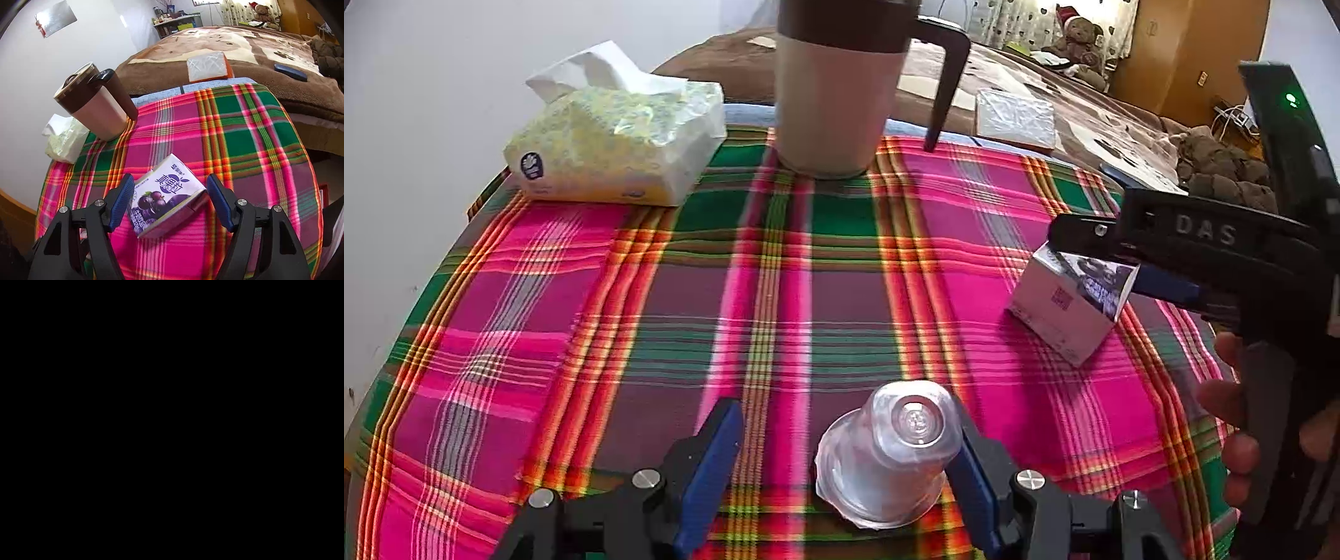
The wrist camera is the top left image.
farther from camera (pixel <168, 140> vs the purple carton at <165, 194>): pixel <168, 140>
which farther pixel <127, 56> vs pixel <195, 89>: pixel <127, 56>
estimated depth of pixel <60, 114> (inches): 33.0
range offset pixel <77, 146> behind pixel <170, 245> (inches): 5.3
pixel <119, 134> depth estimate (inches): 8.9
real distance pixel <127, 56> to the purple carton at <165, 194> (inches): 67.7
